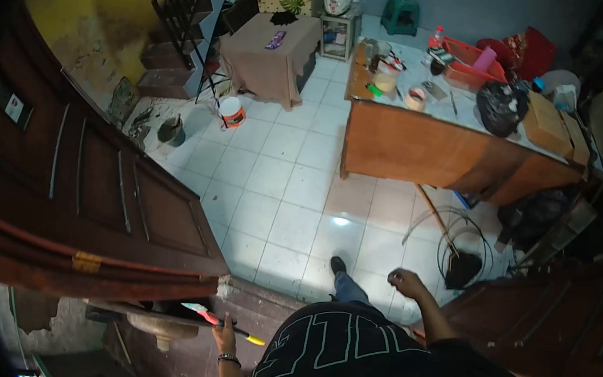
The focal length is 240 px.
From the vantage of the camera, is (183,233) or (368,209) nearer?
(183,233)

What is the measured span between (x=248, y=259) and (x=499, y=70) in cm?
188.0

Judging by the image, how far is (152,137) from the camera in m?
1.992

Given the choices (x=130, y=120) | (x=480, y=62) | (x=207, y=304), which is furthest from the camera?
(x=130, y=120)

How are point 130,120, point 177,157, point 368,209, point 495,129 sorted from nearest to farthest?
point 495,129 < point 368,209 < point 177,157 < point 130,120

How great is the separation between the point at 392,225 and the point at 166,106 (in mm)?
2532

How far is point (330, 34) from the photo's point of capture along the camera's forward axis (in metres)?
2.005

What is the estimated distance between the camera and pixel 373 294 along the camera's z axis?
134.9 cm

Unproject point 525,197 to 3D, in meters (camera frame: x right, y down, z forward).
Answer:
(1.642, 0.070, 1.159)

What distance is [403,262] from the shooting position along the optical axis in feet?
4.579

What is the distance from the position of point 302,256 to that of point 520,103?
1.487 metres

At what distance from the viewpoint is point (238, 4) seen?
7.821 ft

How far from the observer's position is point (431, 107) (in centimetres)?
81.5

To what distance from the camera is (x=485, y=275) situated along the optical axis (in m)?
1.273

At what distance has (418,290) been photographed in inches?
19.74

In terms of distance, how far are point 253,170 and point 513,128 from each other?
172.5 centimetres

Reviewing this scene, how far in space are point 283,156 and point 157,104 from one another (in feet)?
5.886

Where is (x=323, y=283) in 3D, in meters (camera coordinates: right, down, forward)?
(0.130, 0.609, 1.434)

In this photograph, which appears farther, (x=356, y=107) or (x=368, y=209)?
(x=368, y=209)

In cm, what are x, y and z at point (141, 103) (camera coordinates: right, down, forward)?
(-195.3, -99.7, 223.8)

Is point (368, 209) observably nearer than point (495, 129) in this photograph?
No

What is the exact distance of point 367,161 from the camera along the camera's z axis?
47.90 inches

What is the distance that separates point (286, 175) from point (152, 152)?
1408mm
